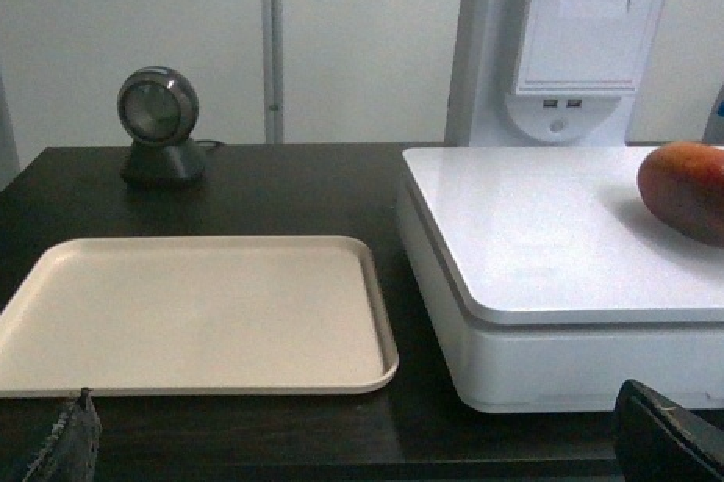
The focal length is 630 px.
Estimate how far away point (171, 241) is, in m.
0.603
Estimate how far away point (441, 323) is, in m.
0.430
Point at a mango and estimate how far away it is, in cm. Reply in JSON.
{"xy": [712, 196], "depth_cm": 38.7}
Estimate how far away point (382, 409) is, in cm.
41.0
